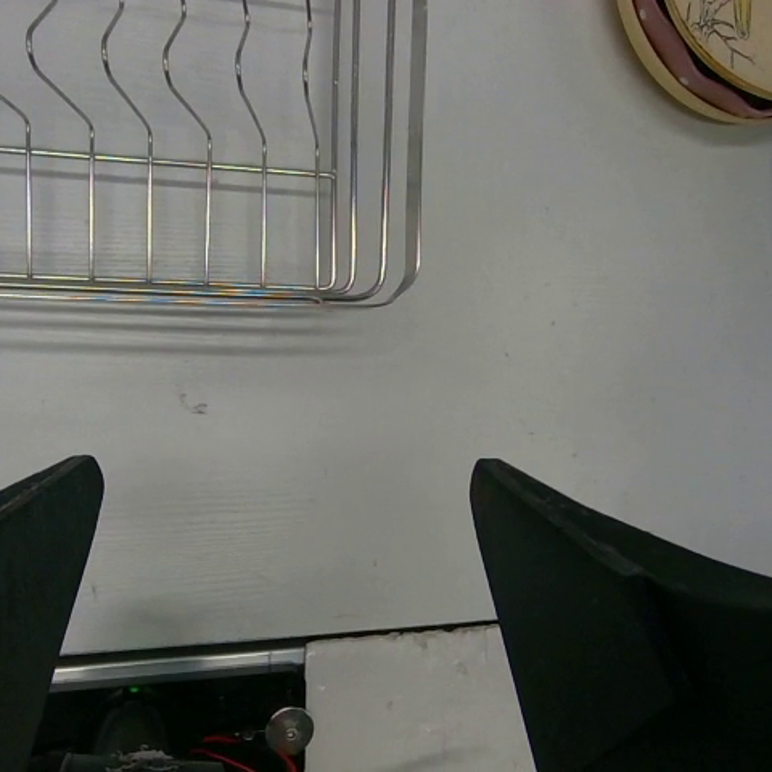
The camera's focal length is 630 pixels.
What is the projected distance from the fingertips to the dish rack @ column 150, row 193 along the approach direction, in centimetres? ~22.2 cm
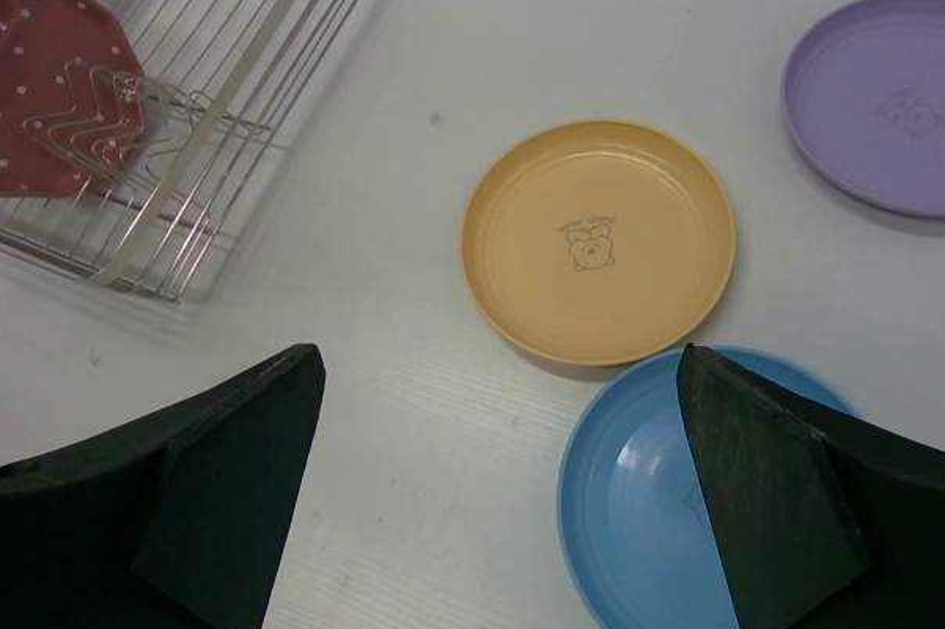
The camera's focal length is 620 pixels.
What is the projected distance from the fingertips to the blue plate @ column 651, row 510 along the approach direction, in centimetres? ~6.0 cm
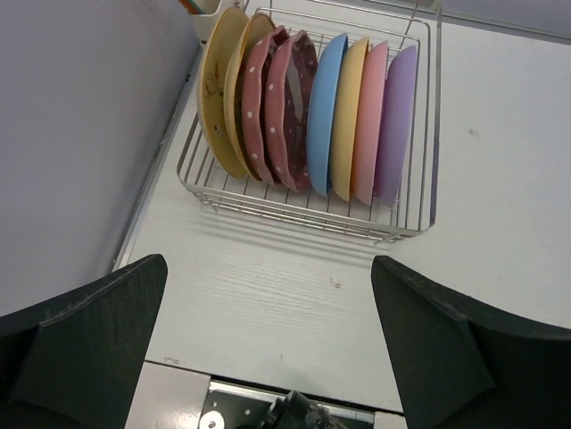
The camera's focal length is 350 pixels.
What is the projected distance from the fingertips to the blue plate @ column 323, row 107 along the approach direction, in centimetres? ~22.9 cm
